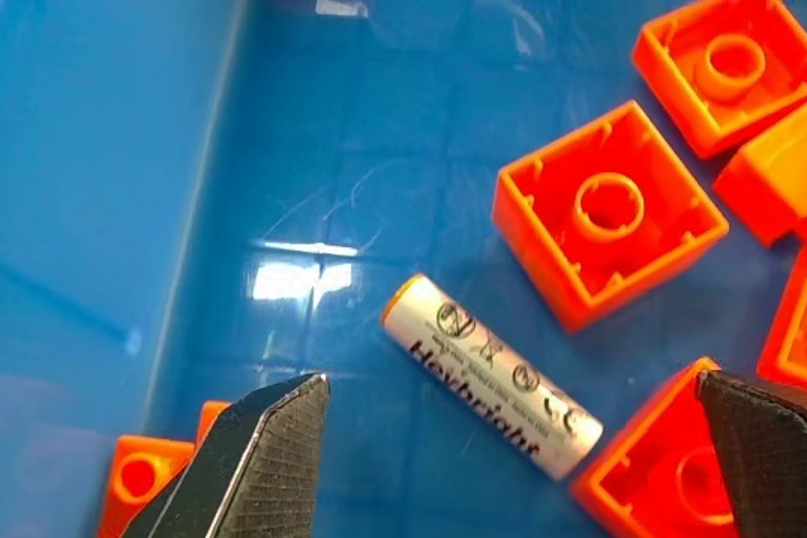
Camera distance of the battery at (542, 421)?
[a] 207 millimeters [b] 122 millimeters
[b]
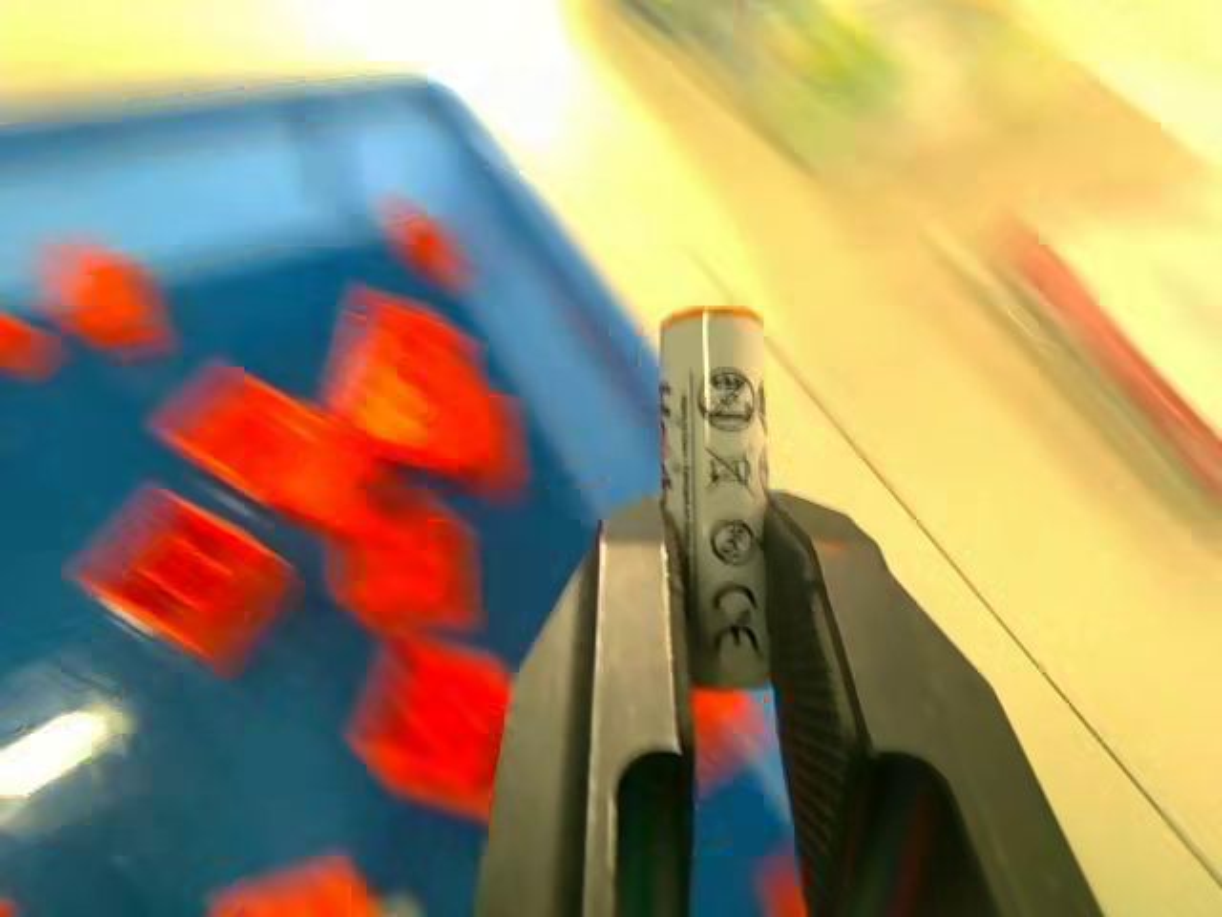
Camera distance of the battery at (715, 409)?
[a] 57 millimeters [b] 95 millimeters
[b]
